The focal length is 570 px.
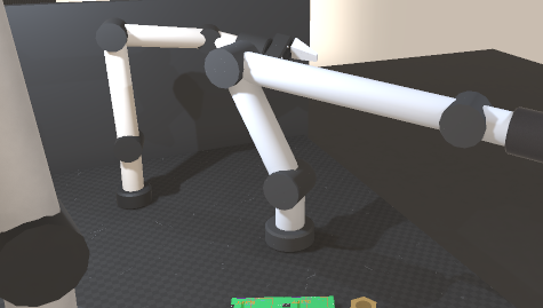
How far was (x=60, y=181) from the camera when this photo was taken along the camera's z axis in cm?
132.7

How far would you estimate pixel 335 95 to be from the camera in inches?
36.31

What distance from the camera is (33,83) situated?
1.271 metres

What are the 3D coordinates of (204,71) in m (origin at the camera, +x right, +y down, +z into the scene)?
(-0.161, -0.202, 1.400)

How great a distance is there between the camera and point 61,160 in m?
1.357

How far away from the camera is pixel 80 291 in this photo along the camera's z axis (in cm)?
96.3

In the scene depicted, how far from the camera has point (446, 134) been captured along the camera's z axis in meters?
0.860

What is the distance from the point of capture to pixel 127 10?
1282 millimetres

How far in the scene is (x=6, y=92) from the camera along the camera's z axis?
643 millimetres

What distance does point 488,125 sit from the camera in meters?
0.831

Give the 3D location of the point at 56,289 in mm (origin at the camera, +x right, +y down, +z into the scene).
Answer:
(-257, 161, 734)

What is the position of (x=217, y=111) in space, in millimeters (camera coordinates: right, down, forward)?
(-132, -108, 1454)
